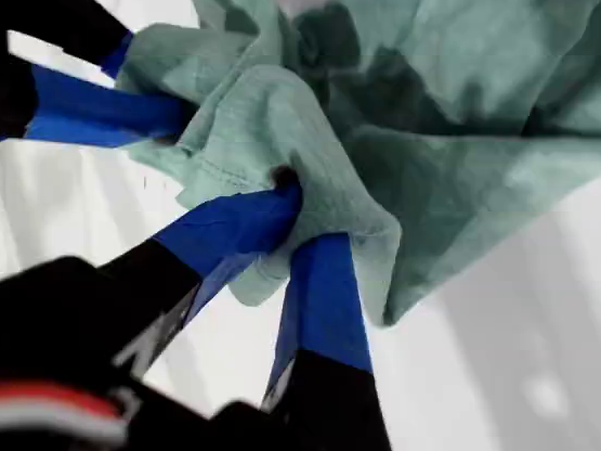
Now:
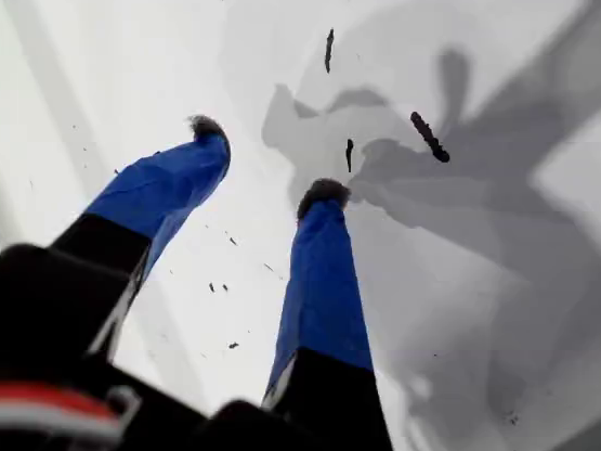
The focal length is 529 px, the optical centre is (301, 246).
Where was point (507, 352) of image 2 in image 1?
out of view
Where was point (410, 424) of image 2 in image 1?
out of view
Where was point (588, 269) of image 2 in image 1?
out of view
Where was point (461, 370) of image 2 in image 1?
out of view
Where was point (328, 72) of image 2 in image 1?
out of view
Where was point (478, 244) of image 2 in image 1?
out of view
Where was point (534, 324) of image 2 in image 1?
out of view
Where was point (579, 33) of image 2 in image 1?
out of view
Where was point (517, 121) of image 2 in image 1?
out of view
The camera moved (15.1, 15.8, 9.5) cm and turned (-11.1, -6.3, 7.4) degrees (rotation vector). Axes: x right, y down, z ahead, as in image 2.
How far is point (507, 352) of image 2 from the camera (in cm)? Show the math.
Same point in image 1: out of view, so can't triangulate
Depth by eye ≈ 15.3 cm
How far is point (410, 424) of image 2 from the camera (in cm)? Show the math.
Same point in image 1: out of view, so can't triangulate
Depth by eye ≈ 18.9 cm
